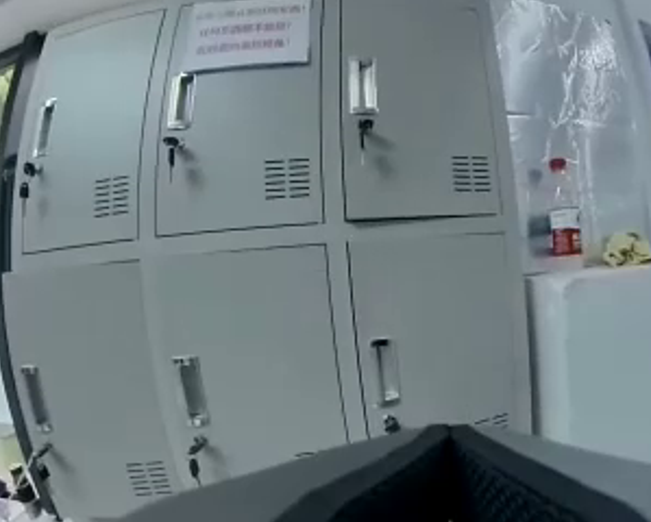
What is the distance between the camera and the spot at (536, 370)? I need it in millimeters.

494

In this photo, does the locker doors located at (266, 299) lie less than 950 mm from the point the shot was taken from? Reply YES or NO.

YES.

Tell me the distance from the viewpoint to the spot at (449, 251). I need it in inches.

19.2

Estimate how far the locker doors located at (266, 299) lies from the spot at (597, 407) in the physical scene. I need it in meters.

0.587

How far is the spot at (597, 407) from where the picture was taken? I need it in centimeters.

40.5

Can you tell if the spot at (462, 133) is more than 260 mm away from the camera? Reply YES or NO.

YES.

